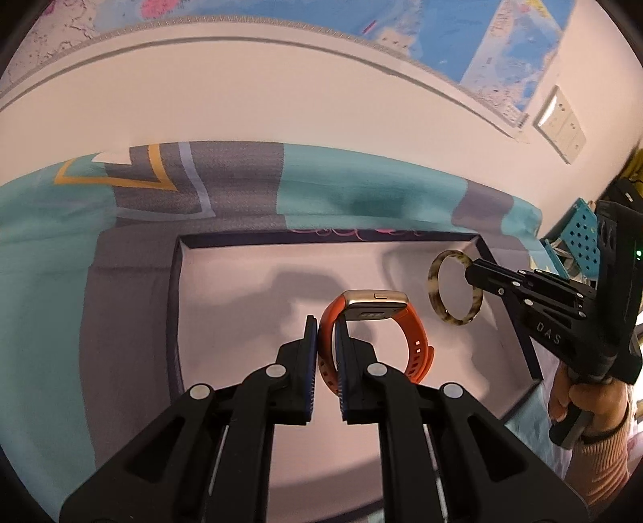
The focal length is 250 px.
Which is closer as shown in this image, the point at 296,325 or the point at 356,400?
the point at 356,400

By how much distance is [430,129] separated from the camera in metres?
0.230

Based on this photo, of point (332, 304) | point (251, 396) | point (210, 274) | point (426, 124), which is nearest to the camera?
point (251, 396)

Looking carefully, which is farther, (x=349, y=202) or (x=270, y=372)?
(x=349, y=202)

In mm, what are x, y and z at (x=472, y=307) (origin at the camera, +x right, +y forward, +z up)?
(128, 181, -41)

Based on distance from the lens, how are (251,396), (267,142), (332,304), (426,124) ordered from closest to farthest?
(251,396)
(332,304)
(267,142)
(426,124)

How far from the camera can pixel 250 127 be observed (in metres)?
0.189

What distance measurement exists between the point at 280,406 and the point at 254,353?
8.5cm

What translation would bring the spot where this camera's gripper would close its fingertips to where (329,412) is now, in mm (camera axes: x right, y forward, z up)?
(4, 3, -61)

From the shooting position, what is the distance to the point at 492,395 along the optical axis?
0.167 meters

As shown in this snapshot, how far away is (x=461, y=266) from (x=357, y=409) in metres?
0.236

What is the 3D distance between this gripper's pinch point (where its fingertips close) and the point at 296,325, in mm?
37

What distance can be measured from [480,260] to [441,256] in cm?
4.6

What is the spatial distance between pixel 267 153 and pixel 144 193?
0.407 feet

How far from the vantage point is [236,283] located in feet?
0.540

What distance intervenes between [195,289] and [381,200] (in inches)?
8.38

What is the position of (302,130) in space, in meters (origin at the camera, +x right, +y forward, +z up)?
(-0.020, 0.205, 0.119)

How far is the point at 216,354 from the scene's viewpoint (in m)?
0.135

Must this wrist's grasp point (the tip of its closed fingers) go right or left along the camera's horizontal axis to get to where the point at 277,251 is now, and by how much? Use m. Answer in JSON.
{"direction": "left", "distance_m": 0.033}

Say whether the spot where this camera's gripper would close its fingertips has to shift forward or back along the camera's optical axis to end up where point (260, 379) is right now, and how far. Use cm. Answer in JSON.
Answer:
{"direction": "back", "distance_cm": 6.0}

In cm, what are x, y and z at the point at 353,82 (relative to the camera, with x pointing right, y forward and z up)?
(2.6, 17.5, 15.4)

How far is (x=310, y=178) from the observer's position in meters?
0.226

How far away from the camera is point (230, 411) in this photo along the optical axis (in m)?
0.063

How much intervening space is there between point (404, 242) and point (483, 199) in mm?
225

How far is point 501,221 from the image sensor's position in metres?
0.385

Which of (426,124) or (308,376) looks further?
(426,124)

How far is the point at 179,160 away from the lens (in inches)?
6.81
